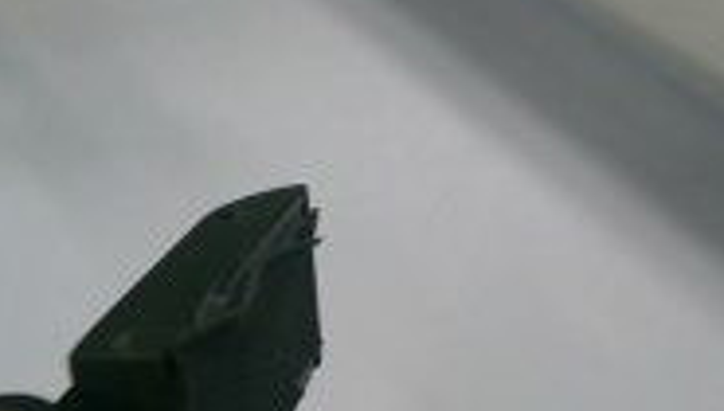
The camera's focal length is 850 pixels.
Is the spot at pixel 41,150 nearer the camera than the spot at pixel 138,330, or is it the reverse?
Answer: the spot at pixel 138,330
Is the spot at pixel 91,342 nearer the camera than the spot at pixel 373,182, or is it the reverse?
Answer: the spot at pixel 91,342
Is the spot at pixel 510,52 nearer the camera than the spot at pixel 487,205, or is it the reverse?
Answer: the spot at pixel 487,205
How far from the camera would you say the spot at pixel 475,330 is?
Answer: 8.8 in
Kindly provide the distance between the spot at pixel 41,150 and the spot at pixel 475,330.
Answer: 6.2 in
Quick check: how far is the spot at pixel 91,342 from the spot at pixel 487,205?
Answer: 7.3 in
